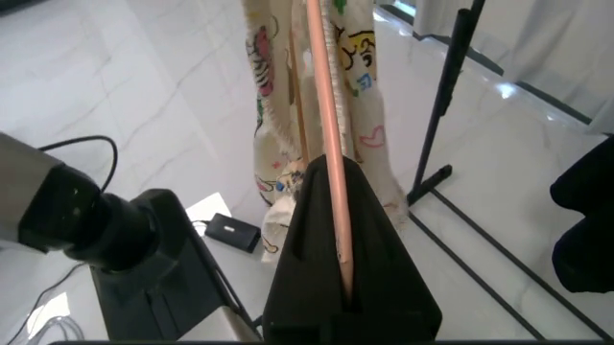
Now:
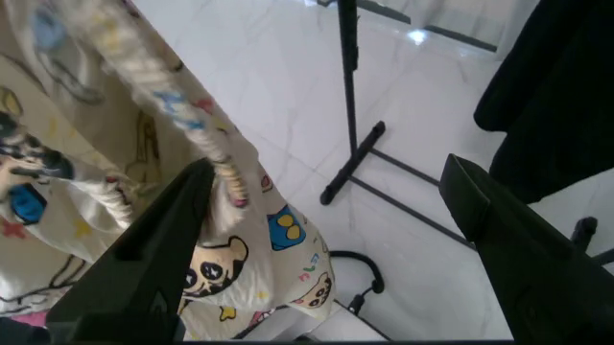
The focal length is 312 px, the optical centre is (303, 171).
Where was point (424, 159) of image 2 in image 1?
[484, 215]
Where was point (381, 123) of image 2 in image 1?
[449, 166]
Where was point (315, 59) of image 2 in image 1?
[397, 89]
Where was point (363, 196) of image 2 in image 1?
[413, 232]
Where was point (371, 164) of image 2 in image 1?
[429, 203]
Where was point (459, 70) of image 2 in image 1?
[542, 133]
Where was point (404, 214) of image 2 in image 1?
[450, 260]
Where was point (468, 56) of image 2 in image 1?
[556, 121]
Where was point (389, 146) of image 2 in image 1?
[450, 191]
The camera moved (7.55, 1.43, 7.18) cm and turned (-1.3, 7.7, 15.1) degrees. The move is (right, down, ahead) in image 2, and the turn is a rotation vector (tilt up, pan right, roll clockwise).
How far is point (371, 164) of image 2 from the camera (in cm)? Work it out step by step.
In image 1: (429, 203)
Lens distortion: small
Corrected for the turn = (429, 203) rotated by (1.3, -7.7, -15.1) degrees = (386, 168)
Shift in x = 386 - 371 = 15 px
Pixels from centre = 386 - 303 = 83 px
Depth = (focal length · move right - pixels from centre · move ahead) / shift = (312 · 7.55 - 83 · 7.18) / 15 = (2355.6 - 595.94) / 15 = 1759.66 / 15 = 117.3 cm
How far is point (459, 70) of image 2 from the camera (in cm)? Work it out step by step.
In image 1: (542, 133)
Lens distortion: small
Corrected for the turn = (542, 133) rotated by (1.3, -7.7, -15.1) degrees = (466, 78)
Shift in y = 78 - 70 = 8 px, too small to triangulate
Depth by eye ≈ 131.2 cm
